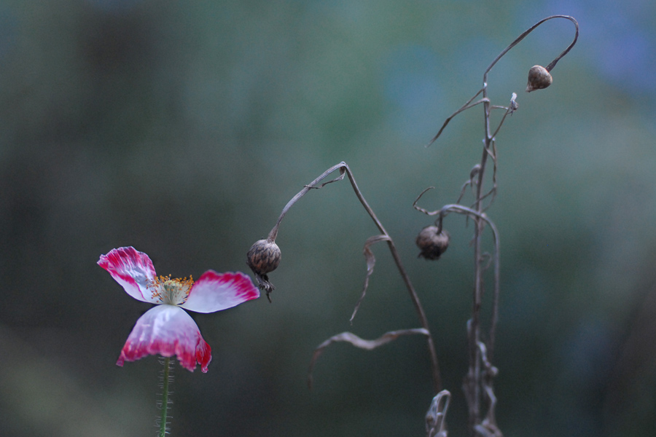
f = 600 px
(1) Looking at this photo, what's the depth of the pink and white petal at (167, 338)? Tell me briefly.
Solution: Close to 0.24 m.
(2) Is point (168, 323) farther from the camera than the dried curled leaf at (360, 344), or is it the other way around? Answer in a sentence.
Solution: The dried curled leaf at (360, 344) is the farther one.
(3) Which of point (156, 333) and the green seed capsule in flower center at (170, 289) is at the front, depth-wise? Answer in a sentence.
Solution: Point (156, 333) is the nearer one.
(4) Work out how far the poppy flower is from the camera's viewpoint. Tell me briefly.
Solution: 0.26 m, roughly.
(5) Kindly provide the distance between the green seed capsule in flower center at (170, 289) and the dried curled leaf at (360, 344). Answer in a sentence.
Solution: They're about 0.10 m apart.
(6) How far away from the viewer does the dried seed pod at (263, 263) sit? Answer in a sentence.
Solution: That's 0.27 m.
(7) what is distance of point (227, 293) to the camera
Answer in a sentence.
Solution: That's 0.25 m.
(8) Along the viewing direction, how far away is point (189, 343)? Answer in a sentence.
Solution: I'd estimate 0.24 m.
